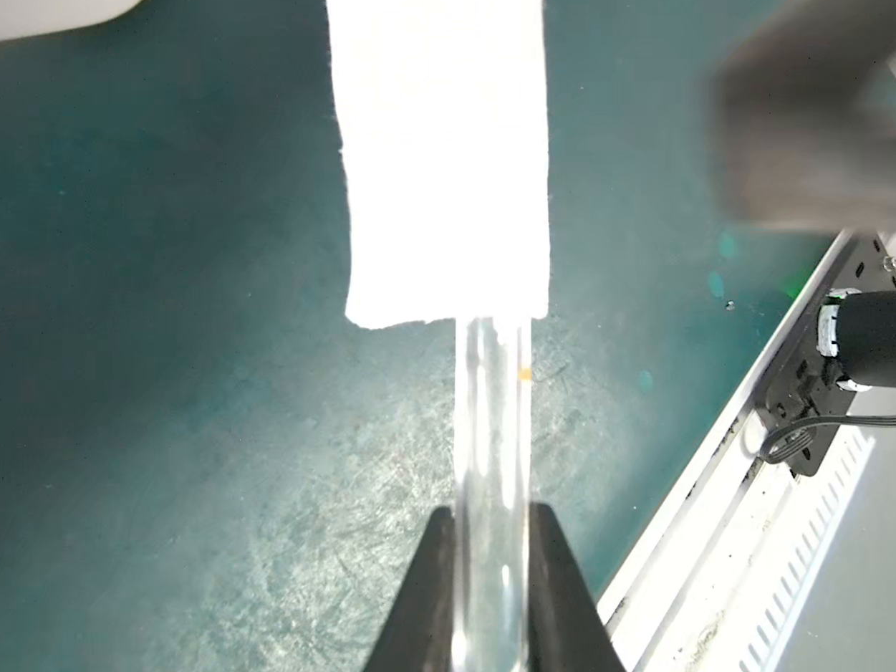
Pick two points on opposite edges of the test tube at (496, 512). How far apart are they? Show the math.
True span ≈ 1.4 cm
Edges: (453, 512), (528, 513)
Apparent span = √((528 - 453)² + (513 - 512)²) = 75 px
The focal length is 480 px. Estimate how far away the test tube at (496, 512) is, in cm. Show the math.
Distance from the camera = focal length × true span / apparent span = 480 × 1.4 / 75 = 9.0 cm
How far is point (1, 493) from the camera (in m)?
0.156
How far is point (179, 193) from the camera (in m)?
0.188
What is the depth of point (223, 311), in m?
0.190
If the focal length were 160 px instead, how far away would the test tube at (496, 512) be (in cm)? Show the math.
Distance from the camera = focal length × true span / apparent span = 160 × 1.4 / 75 = 3.0 cm
